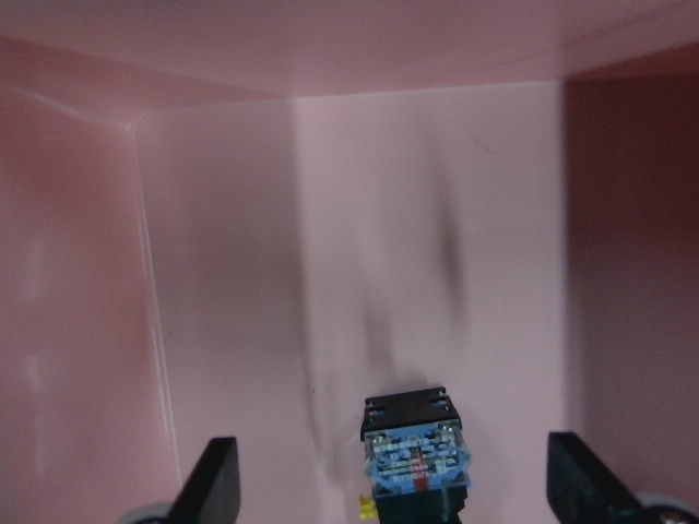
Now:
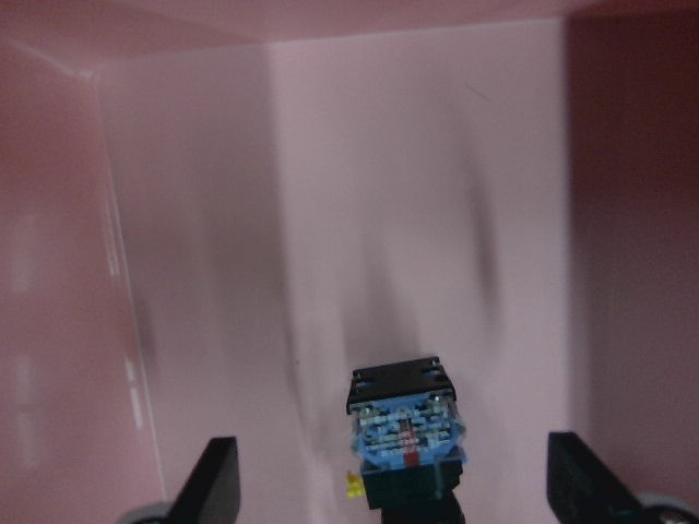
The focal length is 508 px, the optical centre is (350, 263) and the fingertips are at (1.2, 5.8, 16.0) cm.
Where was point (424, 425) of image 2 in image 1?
[432, 452]
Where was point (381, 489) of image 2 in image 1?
[392, 512]
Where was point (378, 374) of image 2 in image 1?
[389, 404]
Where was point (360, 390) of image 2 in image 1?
[374, 419]
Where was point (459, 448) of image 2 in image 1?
[464, 474]
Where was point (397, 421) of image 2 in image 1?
[407, 449]
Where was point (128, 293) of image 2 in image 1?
[154, 308]
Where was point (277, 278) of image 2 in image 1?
[296, 312]
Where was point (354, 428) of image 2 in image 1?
[367, 454]
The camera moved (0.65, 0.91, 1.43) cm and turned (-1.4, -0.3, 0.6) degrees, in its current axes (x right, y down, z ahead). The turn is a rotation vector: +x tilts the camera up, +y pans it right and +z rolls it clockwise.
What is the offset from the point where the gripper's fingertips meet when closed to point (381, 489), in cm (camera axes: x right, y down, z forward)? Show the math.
Match in image 1: (392, 512)
Lens distortion: small
Without the rotation = (392, 512) rotated by (1.4, 0.3, -0.6) degrees = (397, 496)
Parallax in x = 397 − 381 = 16 px
Pixels from centre = 397 − 350 = 47 px
Depth = (focal length × move right − pixels from centre × move ahead) / parallax = (508 × 0.65 − 47 × 1.43) / 16 = (330.2 − 67.21) / 16 = 262.99 / 16 = 16.4 cm
Right of the camera = (x − centre x) × depth / focal length = (381 − 350) × 16.4 / 508 = 1.0 cm
Down from the camera = (y − centre y) × depth / focal length = (489 − 263) × 16.4 / 508 = 7.3 cm
Offset = (right, down, depth) − fingertips = (1.0, 7.3, 16.4) − (1.2, 5.8, 16.0) = (-0.2, 1.5, 0.4) cm
If I closed now, would that point be between the fingertips? maybe
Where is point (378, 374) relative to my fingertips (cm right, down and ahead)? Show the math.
Match in image 1: (389, 404)
Lens distortion: small
Without the rotation = (389, 404) rotated by (1.4, 0.3, -0.6) degrees = (393, 390)
Parallax in y = 390 − 374 = 16 px
Pixels from centre = 390 − 263 = 127 px
Depth = (focal length × move down − pixels from centre × move ahead) / parallax = (508 × 0.91 − 127 × 1.43) / 16 = (462.28 − 181.61) / 16 = 280.67 / 16 = 17.5 cm
Right of the camera = (x − centre x) × depth / focal length = (378 − 350) × 17.5 / 508 = 1.0 cm
Down from the camera = (y − centre y) × depth / focal length = (374 − 263) × 17.5 / 508 = 3.8 cm
Offset = (right, down, depth) − fingertips = (1.0, 3.8, 17.5) − (1.2, 5.8, 16.0) = (-0.2, -2.0, 1.5) cm
If I closed now, would that point be between the fingertips? no
